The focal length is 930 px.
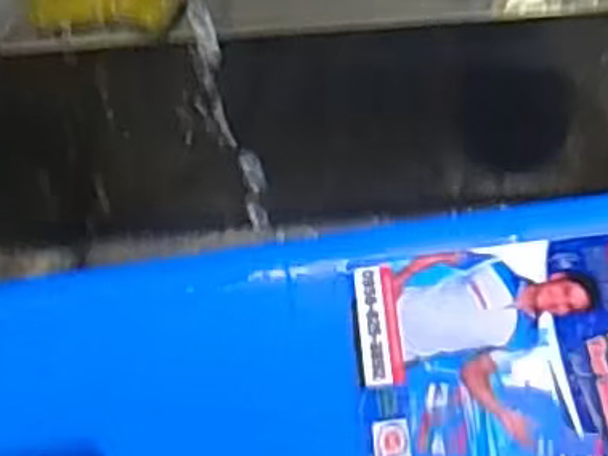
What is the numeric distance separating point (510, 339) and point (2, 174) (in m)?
0.468

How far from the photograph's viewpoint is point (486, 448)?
364mm

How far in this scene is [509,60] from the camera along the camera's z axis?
987mm

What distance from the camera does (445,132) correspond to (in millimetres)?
1023

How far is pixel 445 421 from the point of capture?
1.215 ft

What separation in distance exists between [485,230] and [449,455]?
104 mm

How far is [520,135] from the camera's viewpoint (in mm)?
1016

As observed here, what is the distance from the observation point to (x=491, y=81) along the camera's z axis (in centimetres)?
99.9

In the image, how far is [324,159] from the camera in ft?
3.361

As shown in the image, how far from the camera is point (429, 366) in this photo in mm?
381

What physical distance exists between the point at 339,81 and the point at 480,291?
0.623 metres

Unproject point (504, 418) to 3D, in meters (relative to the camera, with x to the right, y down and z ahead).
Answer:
(0.079, 0.073, 0.368)

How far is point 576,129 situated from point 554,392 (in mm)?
682

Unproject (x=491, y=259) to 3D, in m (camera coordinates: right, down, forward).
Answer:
(0.083, 0.013, 0.404)

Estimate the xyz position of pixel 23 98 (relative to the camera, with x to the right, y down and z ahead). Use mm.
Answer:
(-215, -102, 734)

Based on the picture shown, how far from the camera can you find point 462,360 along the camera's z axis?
381mm
